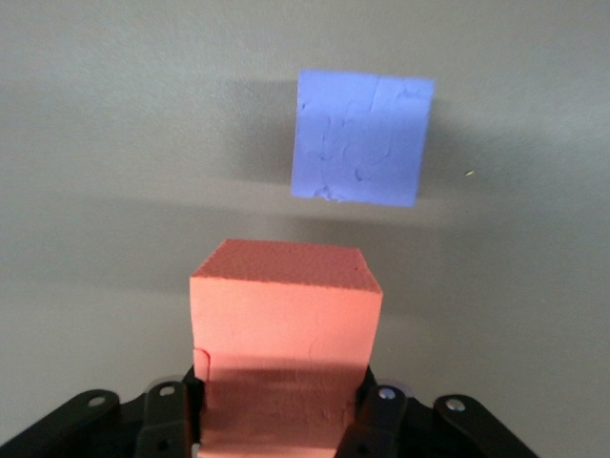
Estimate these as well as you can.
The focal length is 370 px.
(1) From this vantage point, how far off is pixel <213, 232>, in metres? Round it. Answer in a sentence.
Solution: Looking through the camera, pixel <213, 232> is about 0.25 m away.
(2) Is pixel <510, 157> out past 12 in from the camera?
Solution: no
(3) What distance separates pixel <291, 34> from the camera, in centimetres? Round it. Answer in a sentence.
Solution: The estimated depth of pixel <291, 34> from the camera is 21 cm.
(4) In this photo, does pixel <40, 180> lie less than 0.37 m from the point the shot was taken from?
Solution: yes
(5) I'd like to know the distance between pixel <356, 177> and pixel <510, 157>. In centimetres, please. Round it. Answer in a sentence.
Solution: The distance separating pixel <356, 177> and pixel <510, 157> is roughly 12 cm.
